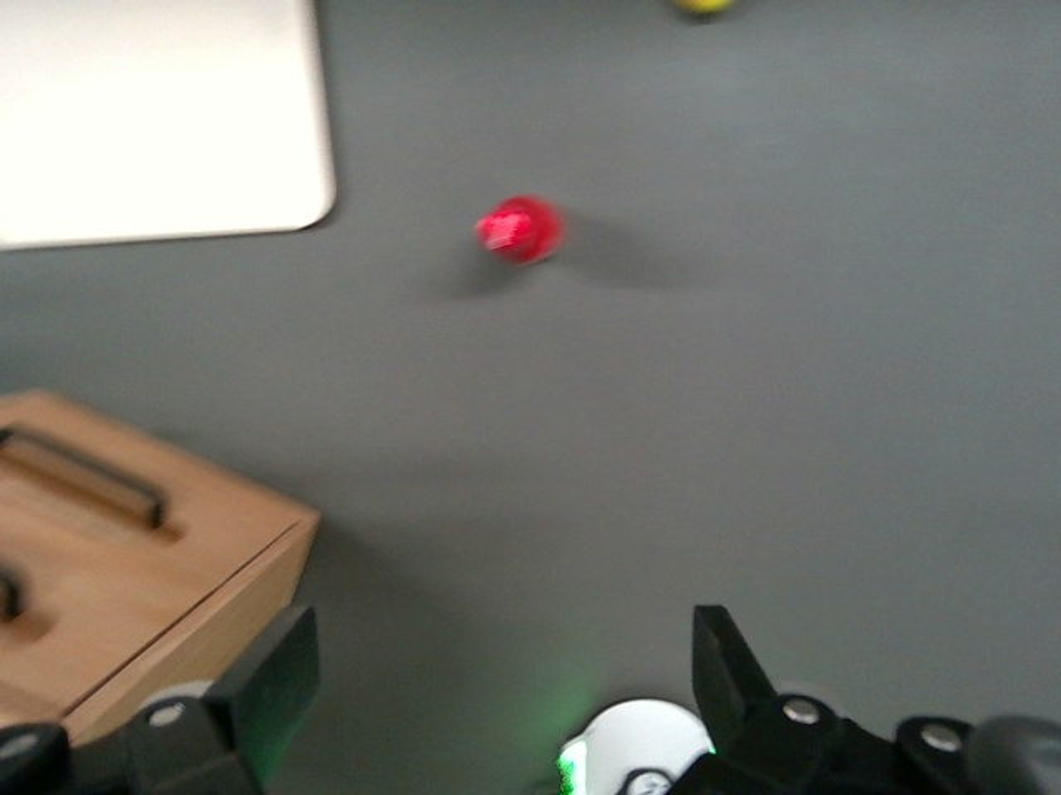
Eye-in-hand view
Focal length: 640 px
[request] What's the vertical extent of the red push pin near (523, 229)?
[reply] Approx. 14.1 centimetres.
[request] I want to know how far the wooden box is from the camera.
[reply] Approx. 53.0 centimetres.
